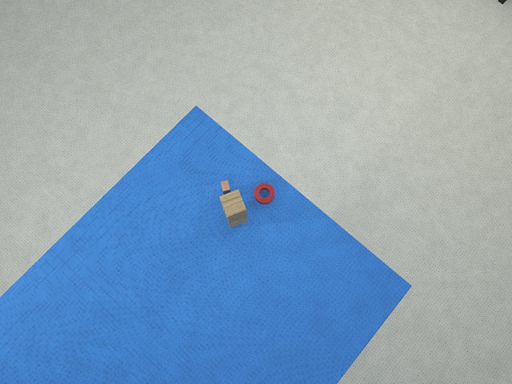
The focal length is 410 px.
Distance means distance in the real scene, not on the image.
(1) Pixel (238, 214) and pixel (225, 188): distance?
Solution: About 11.8 centimetres.
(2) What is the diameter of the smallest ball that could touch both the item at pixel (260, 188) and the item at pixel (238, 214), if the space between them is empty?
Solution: About 4.8 centimetres.
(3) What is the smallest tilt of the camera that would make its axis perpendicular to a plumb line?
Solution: About 75 deg.
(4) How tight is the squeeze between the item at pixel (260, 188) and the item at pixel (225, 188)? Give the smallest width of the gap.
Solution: About 7.0 centimetres.
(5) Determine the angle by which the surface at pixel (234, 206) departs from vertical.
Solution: About 90 deg.
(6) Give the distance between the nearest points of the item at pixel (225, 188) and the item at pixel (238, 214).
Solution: About 2.8 centimetres.
